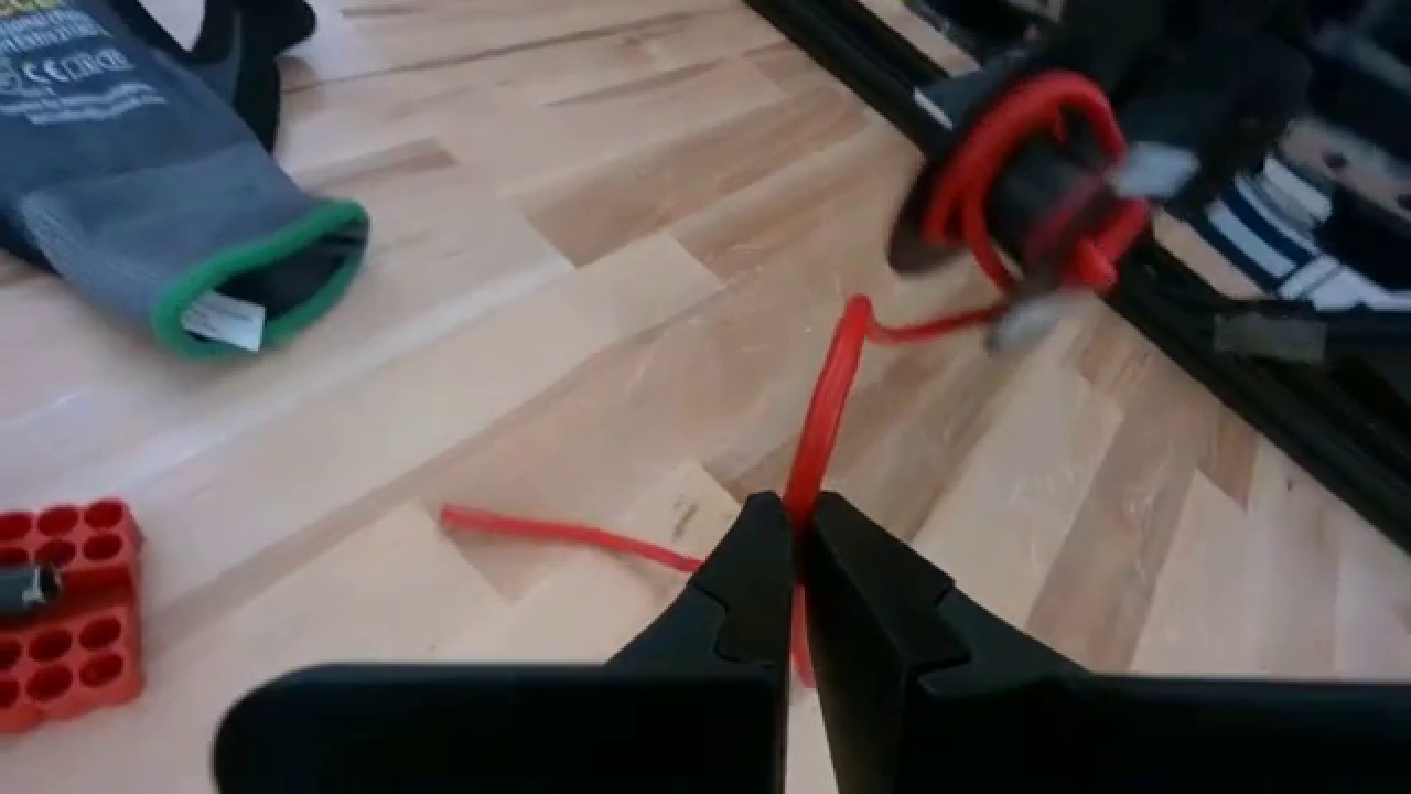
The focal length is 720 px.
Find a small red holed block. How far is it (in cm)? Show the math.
Pixel: (67, 607)
Endpoints: (71, 503), (71, 717)
Apparent size = 717 - 503 = 214 px
Actual size: about 4.7 cm
Depth = focal length * actual size / apparent size = 720 * 4.7 / 214 = 15.8 cm
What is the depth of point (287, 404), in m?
0.21
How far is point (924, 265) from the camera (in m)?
0.18
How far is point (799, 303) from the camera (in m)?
0.32
